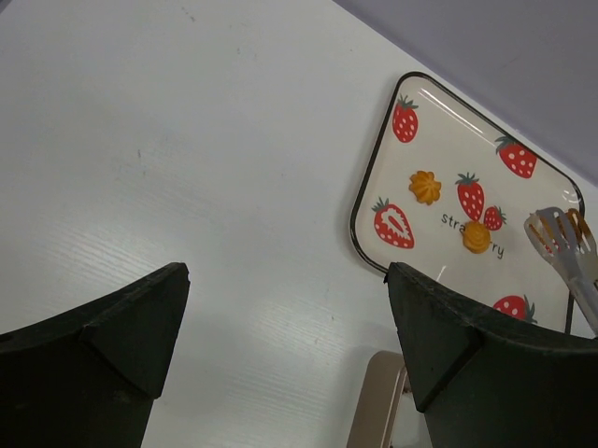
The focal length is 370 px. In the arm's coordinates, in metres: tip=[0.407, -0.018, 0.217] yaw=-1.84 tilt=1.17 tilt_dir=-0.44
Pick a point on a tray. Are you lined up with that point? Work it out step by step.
Tray: pixel (492, 179)
Where the gripper would land if lowered vertically: (211, 298)
Error right in the image ≈ 0.364 m
Error up in the image ≈ 0.166 m
Image right, in the arm's axes = (cos(yaw), sin(yaw)) = (cos(-1.84), sin(-1.84)) = (-0.266, -0.964)
Image up, in the arm's axes = (-sin(yaw), cos(yaw)) = (0.964, -0.266)
Move = error right × image right + error up × image up = 0.364 × (-0.266, -0.964) + 0.166 × (0.964, -0.266) = (0.063, -0.395) m
Goal = tip + move = (0.407, -0.018) + (0.063, -0.395) = (0.470, -0.413) m
Distance to move = √(0.063² + (-0.395)²) = 0.400 m
Lined up (within 0.02 m)? 0.400 ≥ 0.02, so no
